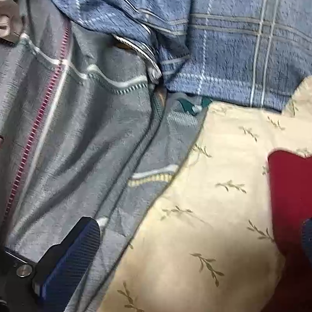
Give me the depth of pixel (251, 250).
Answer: 14cm
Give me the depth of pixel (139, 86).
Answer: 26cm
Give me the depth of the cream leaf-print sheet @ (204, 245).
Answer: 15cm
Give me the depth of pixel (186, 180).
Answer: 20cm
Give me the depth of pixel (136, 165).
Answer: 22cm
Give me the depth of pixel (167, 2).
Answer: 26cm
